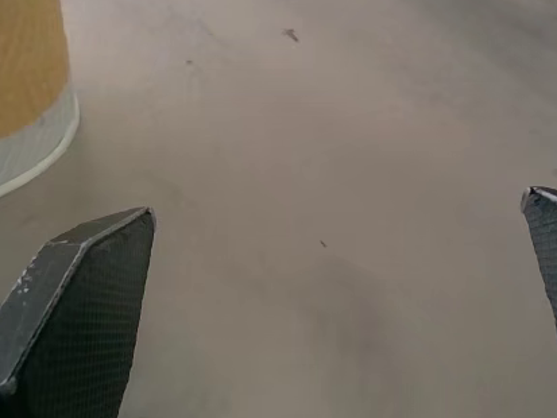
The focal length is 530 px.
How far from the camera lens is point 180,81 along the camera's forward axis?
7.17 inches

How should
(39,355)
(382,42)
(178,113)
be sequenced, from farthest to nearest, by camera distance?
(382,42), (178,113), (39,355)

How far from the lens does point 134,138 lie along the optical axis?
0.530 feet

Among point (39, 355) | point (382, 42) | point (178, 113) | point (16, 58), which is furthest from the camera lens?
point (382, 42)

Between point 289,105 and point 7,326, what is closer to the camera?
point 7,326

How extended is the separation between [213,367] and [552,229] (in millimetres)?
77

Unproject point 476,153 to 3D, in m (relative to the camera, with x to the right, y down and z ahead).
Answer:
(0.076, -0.021, 0.201)

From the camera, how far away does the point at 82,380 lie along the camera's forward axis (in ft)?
0.231

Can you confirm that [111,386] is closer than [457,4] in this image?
Yes

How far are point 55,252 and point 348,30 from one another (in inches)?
7.53

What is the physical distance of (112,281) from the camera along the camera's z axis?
0.081 m

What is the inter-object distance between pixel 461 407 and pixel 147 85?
135 millimetres

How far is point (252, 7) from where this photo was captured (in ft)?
0.735

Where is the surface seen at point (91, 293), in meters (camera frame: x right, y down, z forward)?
(-0.025, 0.011, 0.073)

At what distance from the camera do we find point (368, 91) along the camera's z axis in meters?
0.207

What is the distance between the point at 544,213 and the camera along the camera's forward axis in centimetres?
9.3

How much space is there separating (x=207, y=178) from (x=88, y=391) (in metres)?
0.092

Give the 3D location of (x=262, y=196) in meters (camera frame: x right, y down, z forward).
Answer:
(-0.005, -0.004, 0.158)

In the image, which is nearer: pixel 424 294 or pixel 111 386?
pixel 111 386

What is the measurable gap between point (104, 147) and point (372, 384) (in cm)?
10.0

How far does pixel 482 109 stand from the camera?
221mm

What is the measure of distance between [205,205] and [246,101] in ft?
0.163

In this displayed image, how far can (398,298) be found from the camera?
146mm
